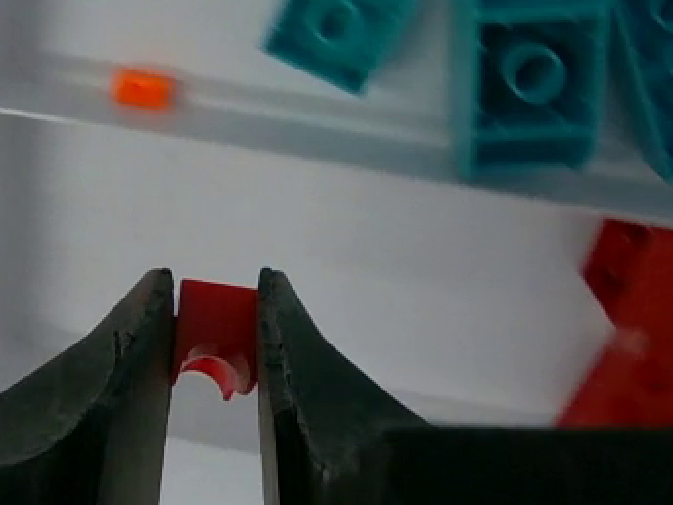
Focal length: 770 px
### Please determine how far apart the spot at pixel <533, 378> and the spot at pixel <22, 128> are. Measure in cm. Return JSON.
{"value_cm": 19.4}

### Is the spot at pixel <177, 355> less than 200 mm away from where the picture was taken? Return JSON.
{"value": true}

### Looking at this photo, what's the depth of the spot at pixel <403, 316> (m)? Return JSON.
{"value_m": 0.271}

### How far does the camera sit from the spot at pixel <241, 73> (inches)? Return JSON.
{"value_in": 9.1}

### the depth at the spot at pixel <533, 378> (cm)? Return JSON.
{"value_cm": 28.4}

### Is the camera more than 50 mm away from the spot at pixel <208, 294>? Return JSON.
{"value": true}

